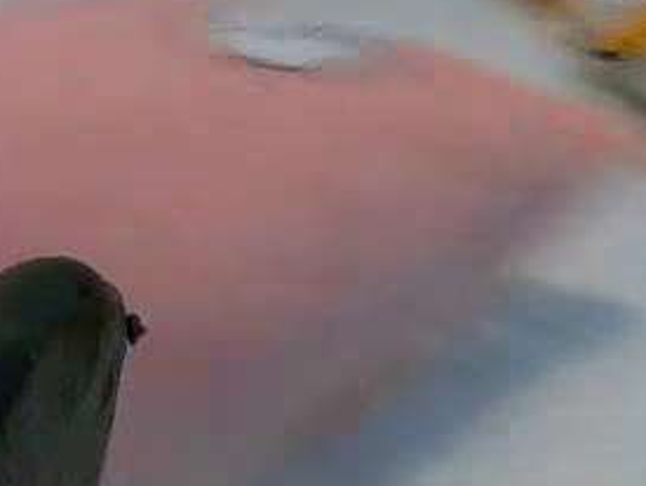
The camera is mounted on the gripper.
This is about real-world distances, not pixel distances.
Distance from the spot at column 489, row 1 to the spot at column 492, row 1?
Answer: 2 millimeters
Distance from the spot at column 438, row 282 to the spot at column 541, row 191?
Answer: 55 millimeters
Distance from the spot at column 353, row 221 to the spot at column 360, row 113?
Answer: 43 millimeters
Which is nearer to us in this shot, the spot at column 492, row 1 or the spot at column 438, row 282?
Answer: the spot at column 438, row 282
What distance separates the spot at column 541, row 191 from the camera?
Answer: 309 millimeters
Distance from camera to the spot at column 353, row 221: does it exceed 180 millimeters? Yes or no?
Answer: yes
